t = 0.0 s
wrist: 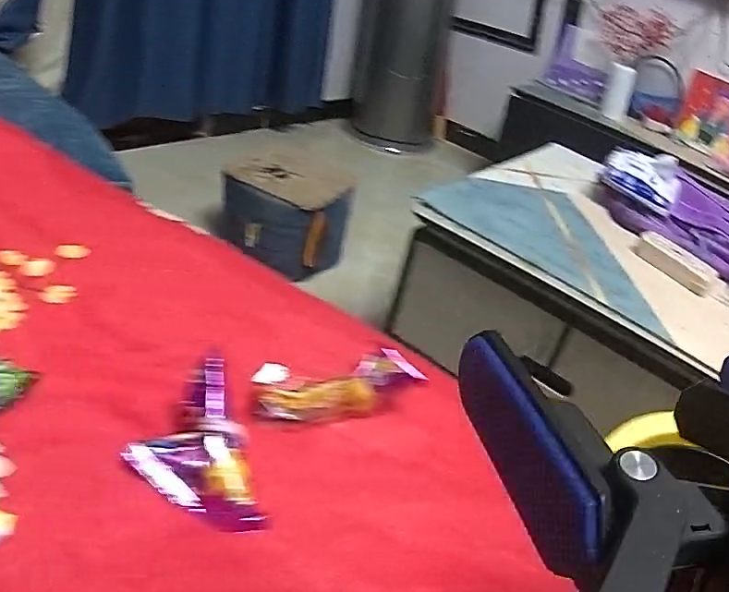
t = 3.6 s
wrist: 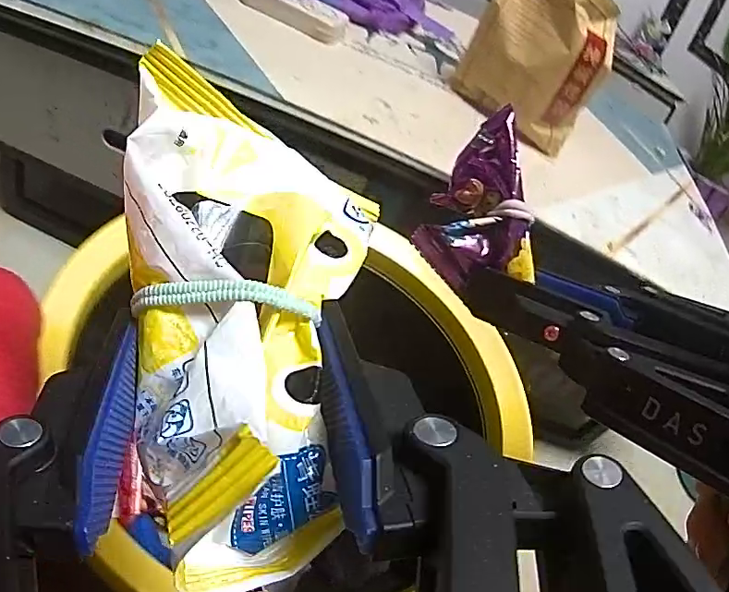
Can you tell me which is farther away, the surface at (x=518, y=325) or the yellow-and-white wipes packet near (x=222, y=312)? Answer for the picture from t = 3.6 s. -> the surface at (x=518, y=325)
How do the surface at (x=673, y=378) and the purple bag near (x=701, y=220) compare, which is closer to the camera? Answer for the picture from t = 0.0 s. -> the surface at (x=673, y=378)
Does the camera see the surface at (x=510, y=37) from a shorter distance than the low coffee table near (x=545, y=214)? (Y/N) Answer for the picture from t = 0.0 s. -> N
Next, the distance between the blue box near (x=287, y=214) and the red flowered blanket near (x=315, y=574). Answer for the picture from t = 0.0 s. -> 44.9 inches
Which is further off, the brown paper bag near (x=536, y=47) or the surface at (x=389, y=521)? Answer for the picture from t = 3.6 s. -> the brown paper bag near (x=536, y=47)
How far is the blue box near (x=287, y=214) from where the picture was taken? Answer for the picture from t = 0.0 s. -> 51.1 inches
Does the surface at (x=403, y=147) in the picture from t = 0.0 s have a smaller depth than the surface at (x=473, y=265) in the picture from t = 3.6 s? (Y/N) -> N
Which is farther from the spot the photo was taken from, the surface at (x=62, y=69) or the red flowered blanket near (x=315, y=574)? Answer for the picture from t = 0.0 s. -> the surface at (x=62, y=69)
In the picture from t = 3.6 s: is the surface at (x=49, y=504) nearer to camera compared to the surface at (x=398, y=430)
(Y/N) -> Y
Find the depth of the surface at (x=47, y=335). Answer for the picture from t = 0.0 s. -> 10.9 inches
